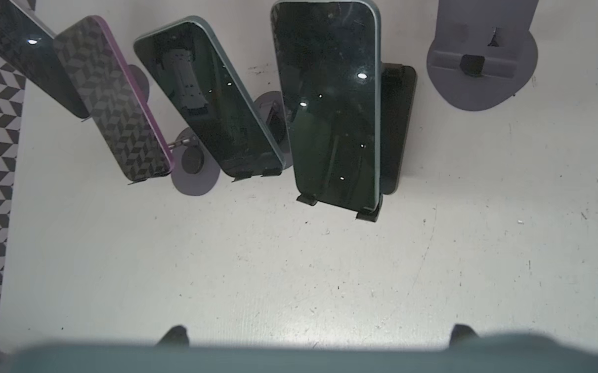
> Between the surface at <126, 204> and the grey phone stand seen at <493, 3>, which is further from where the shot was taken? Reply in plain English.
That's the surface at <126, 204>.
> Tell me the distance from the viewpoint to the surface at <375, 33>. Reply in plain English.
About 17.5 cm from the camera.
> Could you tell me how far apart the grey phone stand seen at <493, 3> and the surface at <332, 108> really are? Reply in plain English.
About 11.8 cm.
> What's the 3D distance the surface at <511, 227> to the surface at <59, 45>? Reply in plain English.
It comes to 42.1 cm.
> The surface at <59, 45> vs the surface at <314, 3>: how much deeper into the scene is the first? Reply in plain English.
I'd say 12.4 cm.
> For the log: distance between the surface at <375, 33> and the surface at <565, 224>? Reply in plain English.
Best guess: 20.2 cm.
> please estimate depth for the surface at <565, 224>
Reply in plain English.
Its depth is about 24.6 cm.
